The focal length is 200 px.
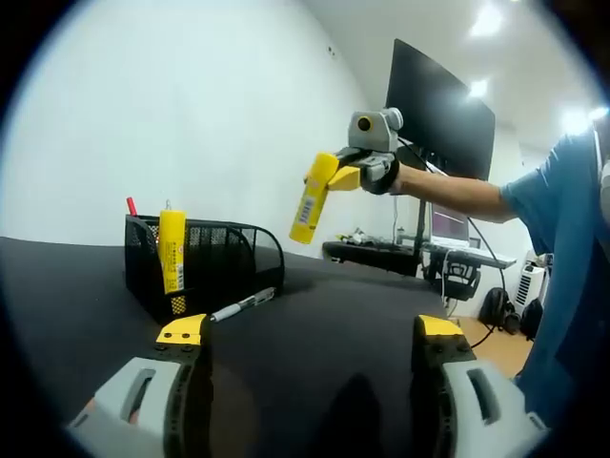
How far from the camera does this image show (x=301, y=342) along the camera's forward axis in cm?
17.9

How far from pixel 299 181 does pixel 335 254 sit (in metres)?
0.594

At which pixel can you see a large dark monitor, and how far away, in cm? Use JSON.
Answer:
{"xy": [440, 107], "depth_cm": 49.3}

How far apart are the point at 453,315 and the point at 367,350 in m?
2.596

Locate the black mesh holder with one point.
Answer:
(205,262)

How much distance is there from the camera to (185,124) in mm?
484

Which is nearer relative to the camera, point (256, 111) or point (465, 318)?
point (256, 111)

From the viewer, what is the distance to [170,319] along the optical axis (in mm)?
157

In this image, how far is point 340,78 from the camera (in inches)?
50.84

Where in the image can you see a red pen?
[132,206]

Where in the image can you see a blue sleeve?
(562, 219)

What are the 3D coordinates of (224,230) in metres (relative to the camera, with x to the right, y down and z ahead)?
(-0.136, 0.001, 0.306)

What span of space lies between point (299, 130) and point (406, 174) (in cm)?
80.6

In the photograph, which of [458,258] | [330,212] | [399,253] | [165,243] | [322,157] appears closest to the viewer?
[165,243]

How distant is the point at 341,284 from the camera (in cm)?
40.1

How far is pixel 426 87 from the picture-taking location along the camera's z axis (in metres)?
0.468

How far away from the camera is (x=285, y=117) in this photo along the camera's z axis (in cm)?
88.0

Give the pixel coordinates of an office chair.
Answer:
[457,269]

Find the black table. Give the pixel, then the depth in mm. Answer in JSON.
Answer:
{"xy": [324, 315], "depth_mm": 249}

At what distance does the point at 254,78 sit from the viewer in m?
0.663

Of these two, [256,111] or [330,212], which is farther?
[330,212]

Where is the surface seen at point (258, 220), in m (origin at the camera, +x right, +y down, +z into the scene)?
(-0.215, -0.039, 0.850)

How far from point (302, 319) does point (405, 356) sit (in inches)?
5.11
